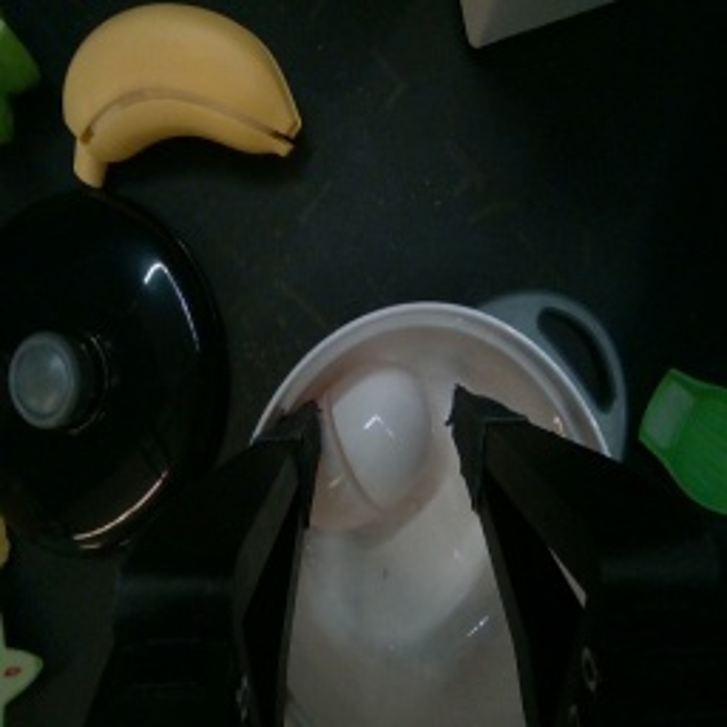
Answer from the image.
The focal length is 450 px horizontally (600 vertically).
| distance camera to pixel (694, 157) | 172 millimeters. |
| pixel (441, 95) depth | 176 millimeters. |
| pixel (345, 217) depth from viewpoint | 178 millimeters. |
